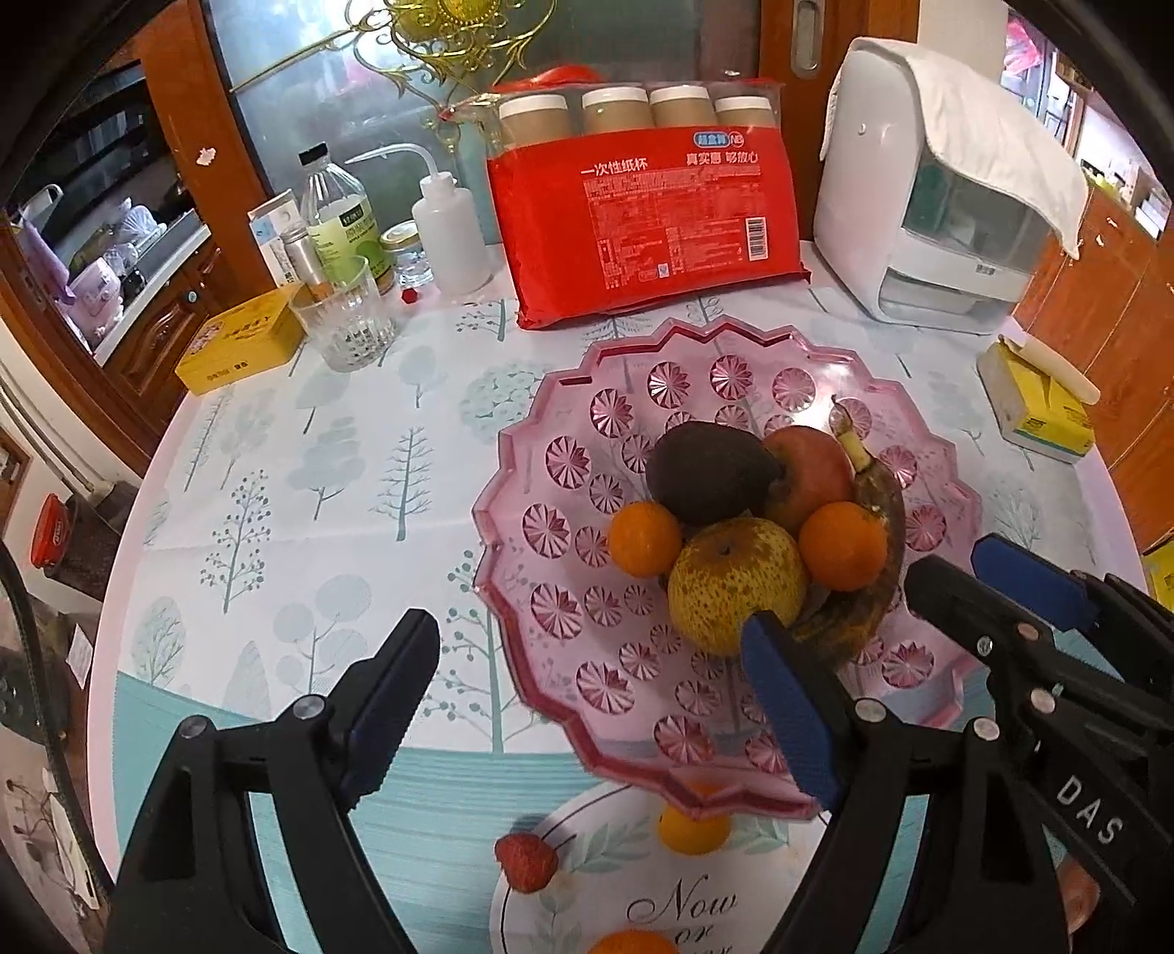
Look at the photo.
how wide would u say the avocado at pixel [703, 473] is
Maybe 63 mm.
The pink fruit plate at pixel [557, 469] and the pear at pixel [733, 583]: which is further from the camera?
the pink fruit plate
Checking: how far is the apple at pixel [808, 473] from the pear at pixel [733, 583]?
Straight line: 76 mm.
